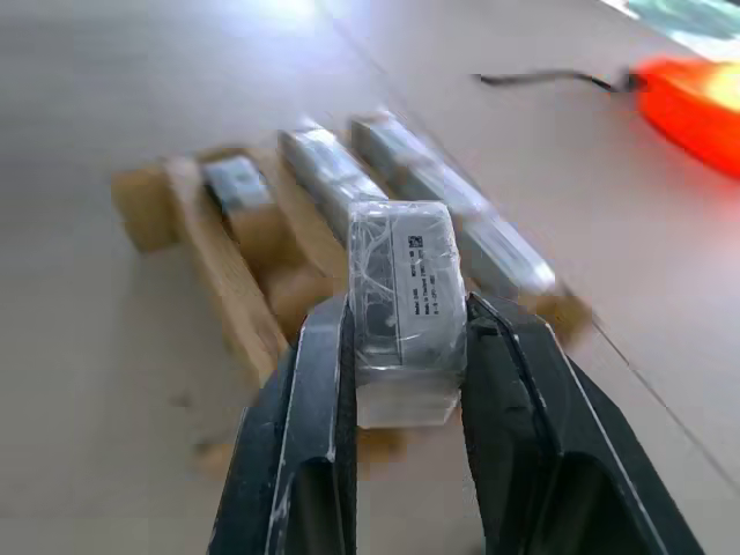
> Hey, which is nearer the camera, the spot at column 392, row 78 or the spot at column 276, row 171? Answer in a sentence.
It looks like the spot at column 276, row 171 is nearer.
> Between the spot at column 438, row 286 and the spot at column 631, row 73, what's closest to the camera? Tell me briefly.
The spot at column 438, row 286.
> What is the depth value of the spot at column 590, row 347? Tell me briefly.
226 mm, roughly.
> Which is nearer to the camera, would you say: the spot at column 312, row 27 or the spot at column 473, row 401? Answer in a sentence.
That's the spot at column 473, row 401.
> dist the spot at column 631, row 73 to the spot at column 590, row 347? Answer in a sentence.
I get 315 mm.
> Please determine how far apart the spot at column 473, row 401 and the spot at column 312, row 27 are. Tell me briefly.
About 431 mm apart.
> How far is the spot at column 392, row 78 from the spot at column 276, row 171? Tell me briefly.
Somewhere around 190 mm.
